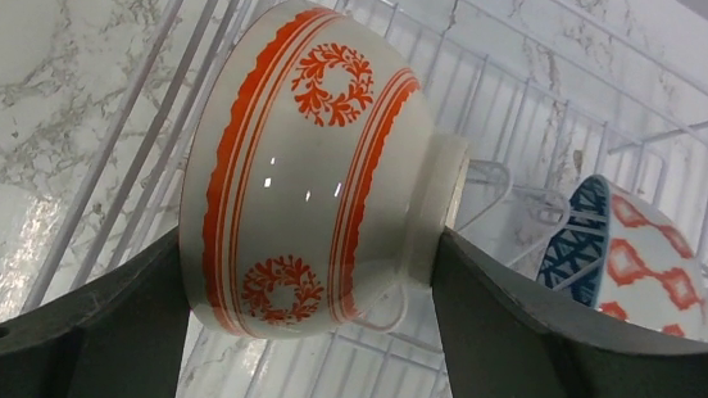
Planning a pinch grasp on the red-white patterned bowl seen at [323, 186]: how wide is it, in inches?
2.7 inches
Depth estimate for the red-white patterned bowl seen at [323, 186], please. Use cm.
12.2 centimetres
